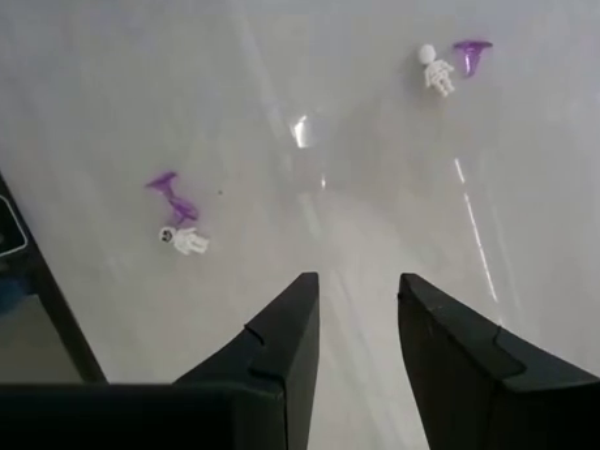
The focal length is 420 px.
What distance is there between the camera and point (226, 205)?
312mm

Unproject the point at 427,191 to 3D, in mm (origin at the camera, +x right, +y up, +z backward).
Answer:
(89, 24, -290)

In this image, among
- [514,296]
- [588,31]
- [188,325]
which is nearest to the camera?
[588,31]

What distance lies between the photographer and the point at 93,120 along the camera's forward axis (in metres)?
0.313

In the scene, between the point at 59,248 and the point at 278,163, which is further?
the point at 59,248

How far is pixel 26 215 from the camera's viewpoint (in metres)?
0.335

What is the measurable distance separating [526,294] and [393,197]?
0.395 ft

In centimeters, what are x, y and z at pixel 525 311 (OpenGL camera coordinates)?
(16.5, -6.3, -29.8)

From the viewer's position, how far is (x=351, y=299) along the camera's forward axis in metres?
0.314

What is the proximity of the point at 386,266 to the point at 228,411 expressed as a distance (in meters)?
0.280

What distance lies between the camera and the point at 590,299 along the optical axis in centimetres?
29.0

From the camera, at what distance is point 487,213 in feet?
0.942

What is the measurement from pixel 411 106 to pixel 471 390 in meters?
0.244

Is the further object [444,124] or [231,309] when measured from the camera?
[231,309]

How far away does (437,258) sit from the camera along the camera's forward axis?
29.9 cm

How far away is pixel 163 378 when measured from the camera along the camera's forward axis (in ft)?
1.145

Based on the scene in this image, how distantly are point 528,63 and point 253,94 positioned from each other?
0.600 feet

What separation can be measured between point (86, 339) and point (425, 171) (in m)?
0.295

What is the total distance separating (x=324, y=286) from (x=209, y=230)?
0.094m

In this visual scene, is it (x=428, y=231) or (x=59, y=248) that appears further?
(x=59, y=248)

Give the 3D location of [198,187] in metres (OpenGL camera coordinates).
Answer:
(-0.072, 0.027, -0.312)

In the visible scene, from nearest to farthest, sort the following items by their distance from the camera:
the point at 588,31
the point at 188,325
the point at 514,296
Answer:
the point at 588,31 < the point at 514,296 < the point at 188,325

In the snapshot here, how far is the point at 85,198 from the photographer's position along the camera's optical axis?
1.070 feet
